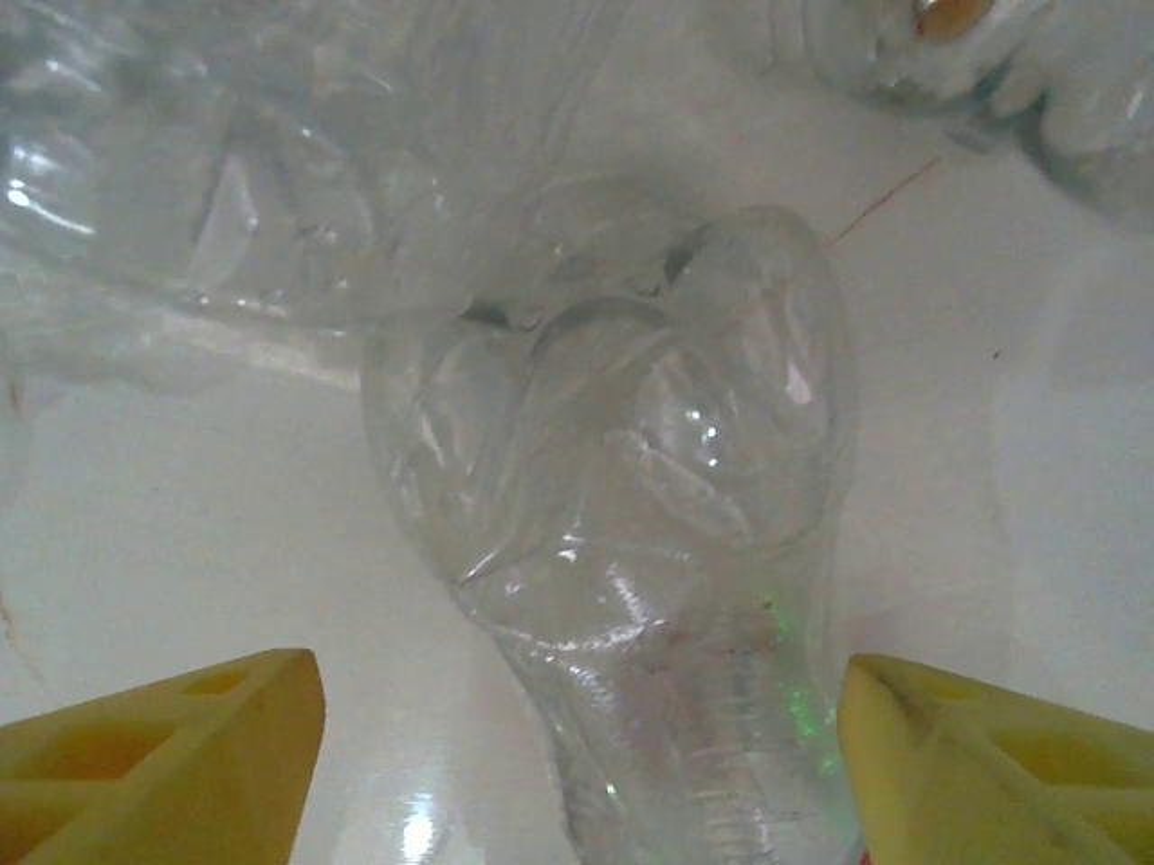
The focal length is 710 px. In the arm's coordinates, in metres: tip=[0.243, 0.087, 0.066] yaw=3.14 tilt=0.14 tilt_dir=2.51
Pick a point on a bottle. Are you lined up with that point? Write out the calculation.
Bottle: pixel (615, 442)
Spot straight below the gripper: (557, 501)
Gap right in the image ≈ 0.010 m
Gap up in the image ≈ 0.011 m
Image right, in the arm's axes = (cos(yaw), sin(yaw)) = (cos(3.14), sin(3.14)) = (-1.000, 0.002)
Image up, in the arm's axes = (-sin(yaw), cos(yaw)) = (-0.002, -1.000)
Move = gap right × image right + gap up × image up = 0.010 × (-1.000, 0.002) + 0.011 × (-0.002, -1.000) = (-0.010, -0.011) m
Target = tip + move = (0.243, 0.087) + (-0.010, -0.011) = (0.233, 0.076) m
Length of the move = √((-0.010)² + (-0.011)²) = 0.015 m
Lined up (within 0.02 m)? 0.015 < 0.02, so yes
